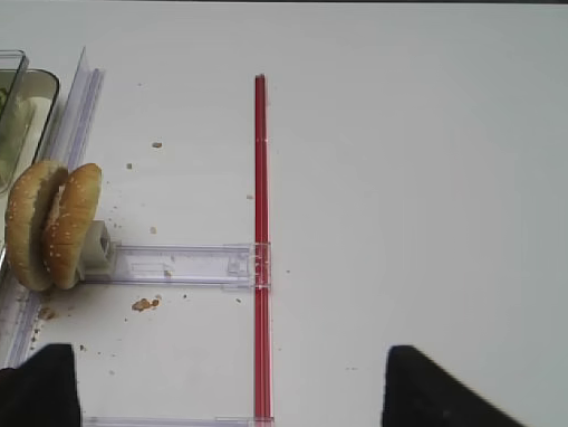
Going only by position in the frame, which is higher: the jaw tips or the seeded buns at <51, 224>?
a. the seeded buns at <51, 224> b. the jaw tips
a
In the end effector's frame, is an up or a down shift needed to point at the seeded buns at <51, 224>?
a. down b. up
a
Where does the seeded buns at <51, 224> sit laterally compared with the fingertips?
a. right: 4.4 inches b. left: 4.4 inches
b
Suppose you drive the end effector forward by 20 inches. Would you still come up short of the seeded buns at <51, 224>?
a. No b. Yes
a
